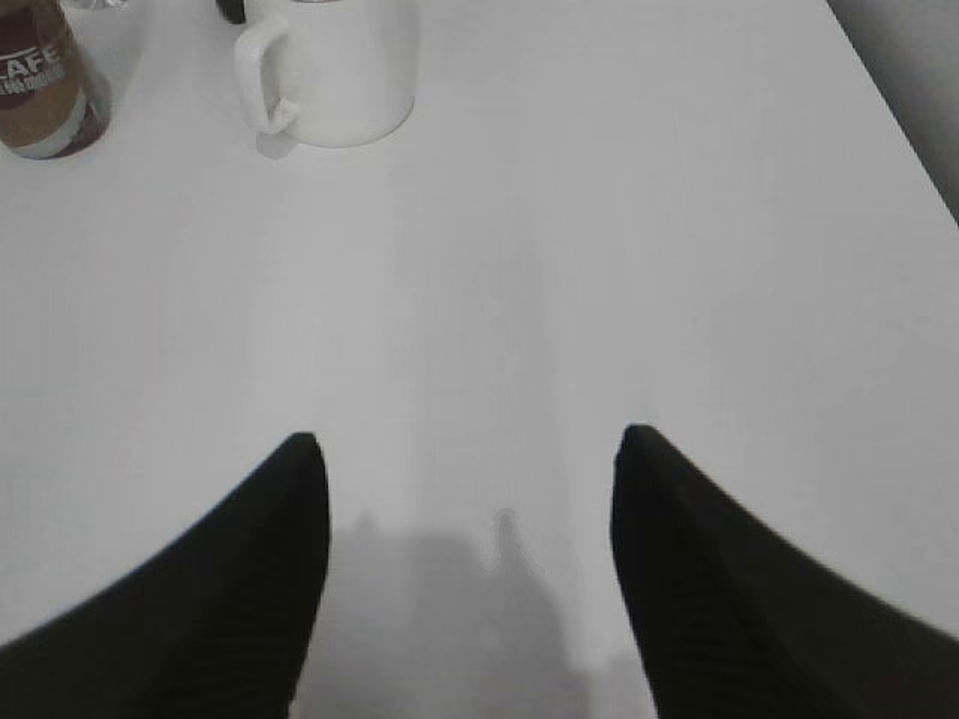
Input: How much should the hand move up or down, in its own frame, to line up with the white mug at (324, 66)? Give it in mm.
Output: Up 41 millimetres.
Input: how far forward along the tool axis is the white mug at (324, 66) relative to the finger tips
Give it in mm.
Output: 295 millimetres.
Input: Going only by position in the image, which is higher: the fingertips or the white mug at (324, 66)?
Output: The white mug at (324, 66).
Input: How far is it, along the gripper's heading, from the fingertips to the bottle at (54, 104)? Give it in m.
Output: 0.29 metres.
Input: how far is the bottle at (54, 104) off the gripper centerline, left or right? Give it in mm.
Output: Left 205 millimetres.
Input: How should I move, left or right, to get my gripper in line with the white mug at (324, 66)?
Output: Left.
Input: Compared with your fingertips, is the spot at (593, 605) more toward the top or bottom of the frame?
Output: Bottom.
